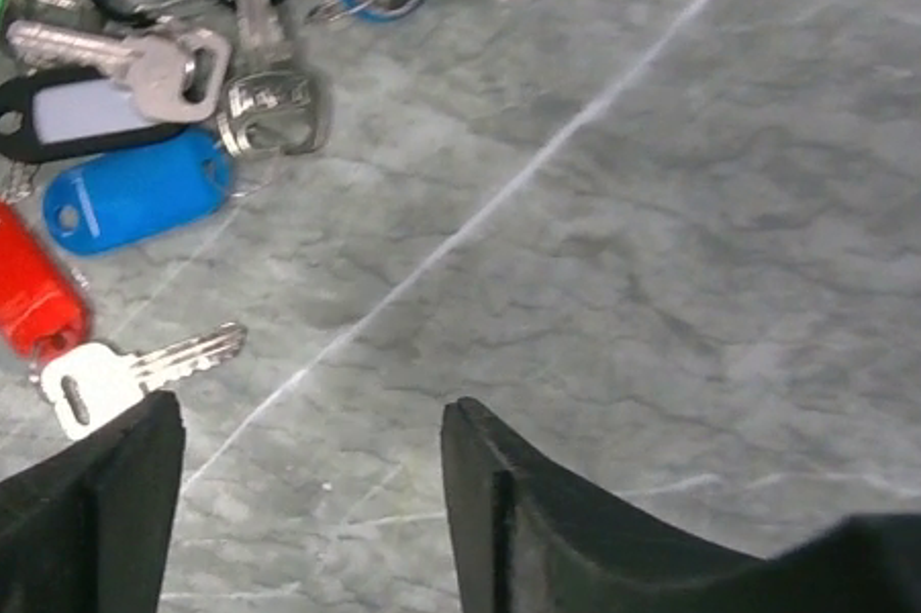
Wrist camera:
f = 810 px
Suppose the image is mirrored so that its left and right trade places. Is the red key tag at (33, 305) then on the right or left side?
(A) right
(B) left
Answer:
A
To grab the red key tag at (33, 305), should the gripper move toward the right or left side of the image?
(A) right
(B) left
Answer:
B
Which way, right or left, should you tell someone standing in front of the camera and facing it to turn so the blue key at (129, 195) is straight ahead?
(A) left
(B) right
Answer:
B
